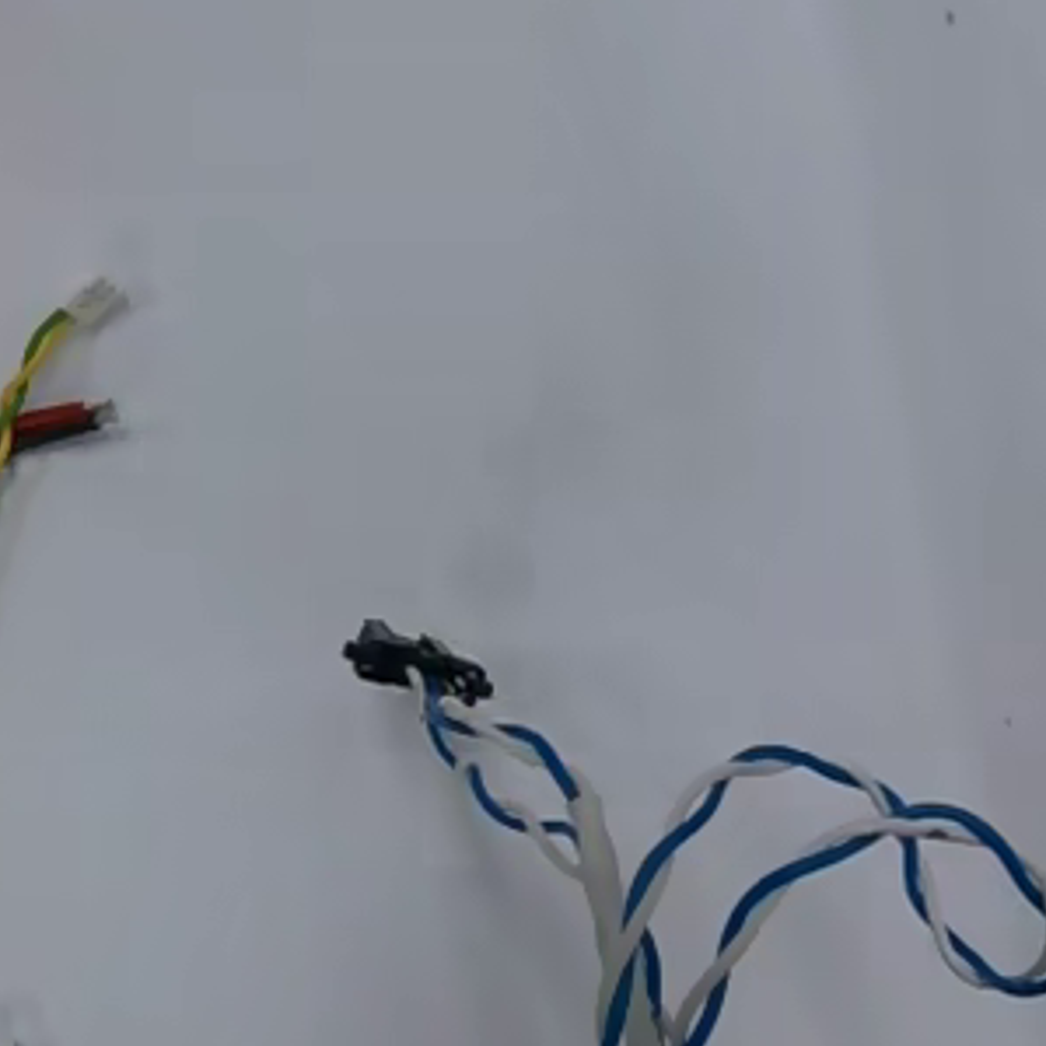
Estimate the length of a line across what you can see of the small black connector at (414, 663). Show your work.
Real size ≈ 1.7 cm
Edges: (349, 643), (490, 687)
Size in pixels = √((490 - 349)² + (687 - 643)²) = 148 px
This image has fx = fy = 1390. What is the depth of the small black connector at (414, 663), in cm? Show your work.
Distance from the camera = focal length · real size / size in pixels = 1390 · 1.7 / 148 = 16.0 cm
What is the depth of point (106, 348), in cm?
15.3
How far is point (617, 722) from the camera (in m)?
0.159
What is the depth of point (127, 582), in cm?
15.8
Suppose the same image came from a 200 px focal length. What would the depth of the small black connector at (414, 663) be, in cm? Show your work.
Distance from the camera = focal length · real size / size in pixels = 200 · 1.7 / 148 = 2.3 cm
